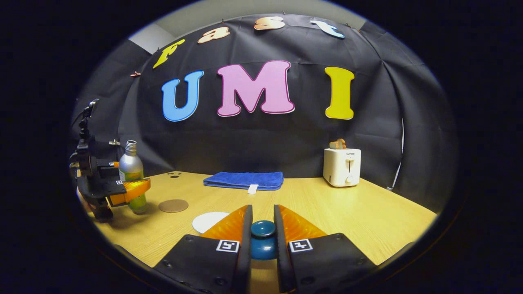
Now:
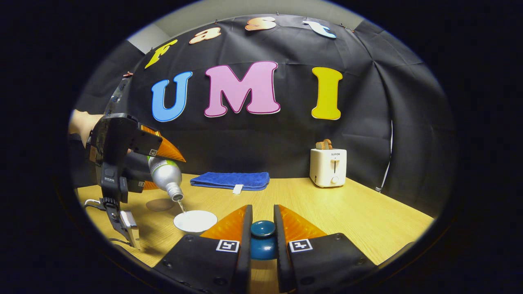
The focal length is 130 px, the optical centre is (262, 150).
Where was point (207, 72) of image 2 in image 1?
[219, 71]
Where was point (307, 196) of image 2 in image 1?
[322, 196]
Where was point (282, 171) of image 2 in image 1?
[295, 171]
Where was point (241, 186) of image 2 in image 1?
[256, 186]
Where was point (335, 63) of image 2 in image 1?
[346, 63]
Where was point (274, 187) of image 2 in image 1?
[289, 187]
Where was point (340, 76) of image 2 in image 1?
[352, 76]
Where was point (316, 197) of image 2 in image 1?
[330, 197]
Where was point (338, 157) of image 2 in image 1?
[353, 157]
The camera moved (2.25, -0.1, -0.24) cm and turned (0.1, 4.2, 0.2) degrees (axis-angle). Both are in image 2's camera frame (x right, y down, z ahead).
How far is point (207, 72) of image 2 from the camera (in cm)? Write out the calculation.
Same point in image 1: (219, 71)
Lens distortion: too large to triangulate
Depth by eye ≈ 53.4 cm
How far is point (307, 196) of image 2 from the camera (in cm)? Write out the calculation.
Same point in image 1: (322, 196)
Lens distortion: too large to triangulate
Depth by eye ≈ 39.4 cm
